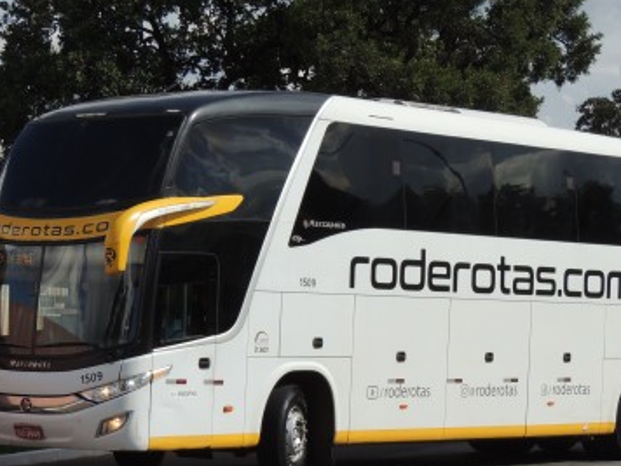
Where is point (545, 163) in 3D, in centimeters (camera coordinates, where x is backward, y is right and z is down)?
(-2112, 300, -89)

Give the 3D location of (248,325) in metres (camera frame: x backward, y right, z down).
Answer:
(-17.56, -0.66, 0.98)

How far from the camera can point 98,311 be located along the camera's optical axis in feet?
54.7

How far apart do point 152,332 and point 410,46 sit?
1991 cm

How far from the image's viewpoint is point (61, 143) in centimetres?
1757

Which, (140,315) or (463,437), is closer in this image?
(140,315)

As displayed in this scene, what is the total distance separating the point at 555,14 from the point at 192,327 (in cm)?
2272

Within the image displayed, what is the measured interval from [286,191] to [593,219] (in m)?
5.63

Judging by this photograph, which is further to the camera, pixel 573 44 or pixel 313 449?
pixel 573 44

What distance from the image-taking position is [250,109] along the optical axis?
17.7 metres

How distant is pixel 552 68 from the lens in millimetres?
38001

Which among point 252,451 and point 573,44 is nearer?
point 252,451

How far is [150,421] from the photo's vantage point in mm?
16608

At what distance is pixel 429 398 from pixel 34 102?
55.9ft

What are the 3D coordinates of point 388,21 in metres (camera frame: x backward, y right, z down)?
(-35.56, 1.67, -4.53)

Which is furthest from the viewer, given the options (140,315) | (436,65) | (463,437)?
(436,65)

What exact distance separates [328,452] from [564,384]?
4.30 metres

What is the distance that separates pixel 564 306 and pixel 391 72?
1300cm

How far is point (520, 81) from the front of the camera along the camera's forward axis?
37.3m

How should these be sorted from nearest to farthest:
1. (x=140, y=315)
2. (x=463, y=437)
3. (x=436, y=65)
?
(x=140, y=315) < (x=463, y=437) < (x=436, y=65)

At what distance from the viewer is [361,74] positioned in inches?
1334

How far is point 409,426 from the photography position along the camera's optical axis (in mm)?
19377

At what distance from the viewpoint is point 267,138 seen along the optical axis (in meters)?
17.8
